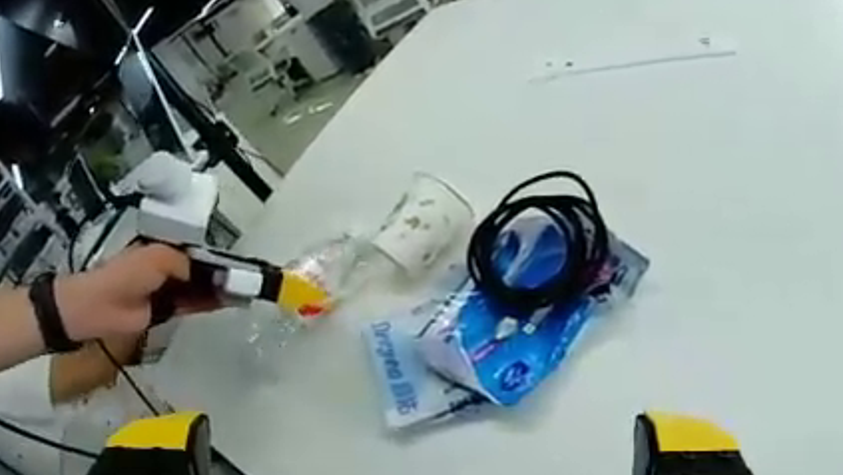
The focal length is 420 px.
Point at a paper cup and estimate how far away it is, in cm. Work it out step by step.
Pixel: (433, 214)
Endpoints: (395, 260), (452, 188)
Apparent size = √((452 - 395)² + (260 - 188)²) = 92 px
Real size ≈ 8.0 cm
Depth = focal length × real size / apparent size = 420 × 8.0 / 92 = 36.5 cm
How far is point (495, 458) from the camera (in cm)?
23.8
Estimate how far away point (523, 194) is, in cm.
39.9
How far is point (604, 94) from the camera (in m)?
0.439
